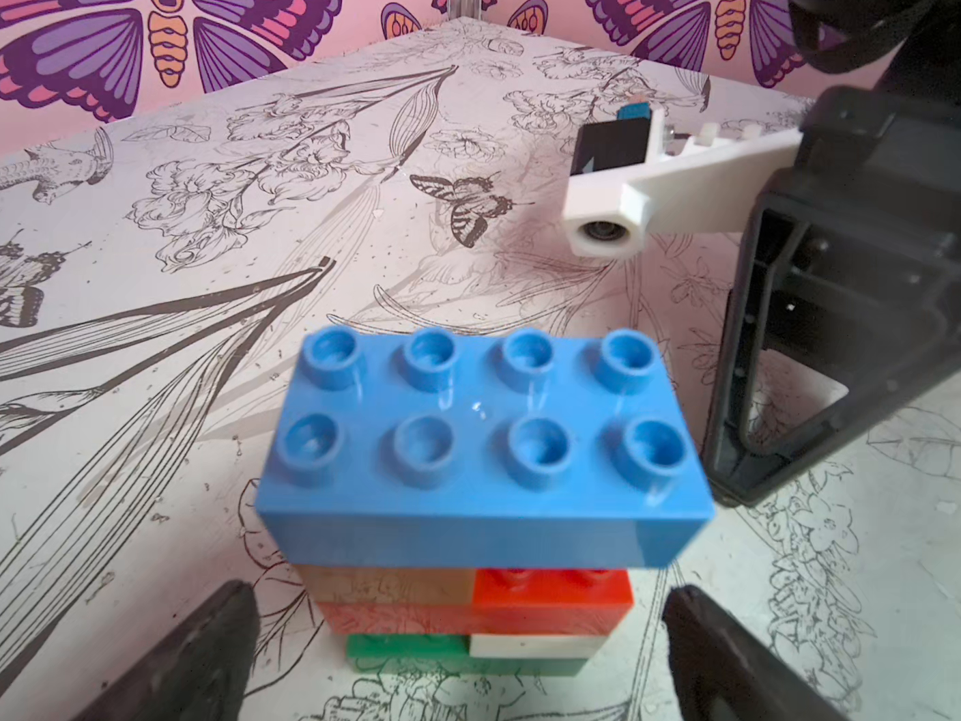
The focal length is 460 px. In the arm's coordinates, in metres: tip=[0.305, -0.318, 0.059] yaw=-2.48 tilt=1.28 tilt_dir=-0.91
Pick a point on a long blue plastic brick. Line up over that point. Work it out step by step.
Long blue plastic brick: at (460, 452)
Spot straight below the gripper: (465, 610)
Gap right in the image ≈ -0.001 m
Gap up in the image ≈ 0.006 m
Image right, in the arm's axes = (cos(yaw), sin(yaw)) = (cos(-2.48), sin(-2.48)) = (-0.789, -0.614)
Image up, in the arm's axes = (-sin(yaw), cos(yaw)) = (0.614, -0.789)
Move = gap right · image right + gap up · image up = -0.001 · (-0.789, -0.614) + 0.006 · (0.614, -0.789) = (0.004, -0.004) m
Target = tip + move = (0.305, -0.318) + (0.004, -0.004) = (0.309, -0.322) m
Distance to move = √(0.004² + (-0.004)²) = 0.006 m
Lined up already (within 0.02 m)? 0.006 < 0.02, so yes
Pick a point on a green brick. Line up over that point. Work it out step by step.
Green brick: at (383, 651)
Spot straight below the gripper: (465, 610)
Gap right in the image ≈ -0.020 m
Gap up in the image ≈ 0.002 m
Image right, in the arm's axes = (cos(yaw), sin(yaw)) = (cos(-2.48), sin(-2.48)) = (-0.789, -0.614)
Image up, in the arm's axes = (-sin(yaw), cos(yaw)) = (0.614, -0.789)
Move = gap right · image right + gap up · image up = -0.020 · (-0.789, -0.614) + 0.002 · (0.614, -0.789) = (0.017, 0.011) m
Target = tip + move = (0.305, -0.318) + (0.017, 0.011) = (0.322, -0.307) m
Distance to move = √(0.017² + 0.011²) = 0.02025 m
Lined up already (within 0.02 m)? 0.02025 ≥ 0.02, so no
